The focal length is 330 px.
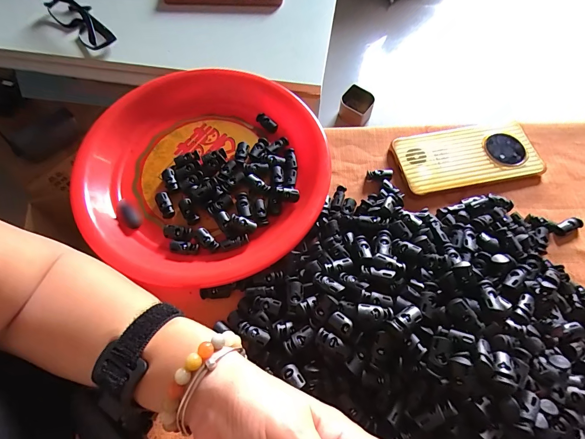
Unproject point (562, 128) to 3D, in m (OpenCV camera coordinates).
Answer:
(0.333, -0.112, 0.404)

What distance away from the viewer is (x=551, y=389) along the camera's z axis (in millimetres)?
237

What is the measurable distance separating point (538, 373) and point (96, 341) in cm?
31.4

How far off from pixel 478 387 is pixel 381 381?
63mm

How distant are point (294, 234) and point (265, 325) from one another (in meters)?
0.087

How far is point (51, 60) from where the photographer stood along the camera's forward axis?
1.357 feet

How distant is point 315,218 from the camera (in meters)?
0.320

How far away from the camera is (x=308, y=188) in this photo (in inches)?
13.43

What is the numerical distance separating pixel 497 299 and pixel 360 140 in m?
0.219

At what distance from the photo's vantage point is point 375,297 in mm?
255

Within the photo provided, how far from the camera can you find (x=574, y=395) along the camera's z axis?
24.2 cm

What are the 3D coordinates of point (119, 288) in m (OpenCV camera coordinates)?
(-0.137, 0.055, 0.260)

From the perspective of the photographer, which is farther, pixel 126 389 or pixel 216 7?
pixel 216 7

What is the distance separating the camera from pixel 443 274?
0.265 m

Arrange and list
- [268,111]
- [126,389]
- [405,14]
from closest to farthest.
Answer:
[126,389], [268,111], [405,14]

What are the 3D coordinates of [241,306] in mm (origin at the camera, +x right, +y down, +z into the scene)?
(-46, 80, 299)

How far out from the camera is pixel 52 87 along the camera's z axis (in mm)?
509

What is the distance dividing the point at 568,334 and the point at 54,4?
681 millimetres

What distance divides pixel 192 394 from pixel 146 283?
124 millimetres

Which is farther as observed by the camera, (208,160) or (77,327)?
(208,160)

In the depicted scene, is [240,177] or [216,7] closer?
[240,177]

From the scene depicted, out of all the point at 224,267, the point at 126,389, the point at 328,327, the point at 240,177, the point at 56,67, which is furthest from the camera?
the point at 56,67

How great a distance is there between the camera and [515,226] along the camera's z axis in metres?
0.330
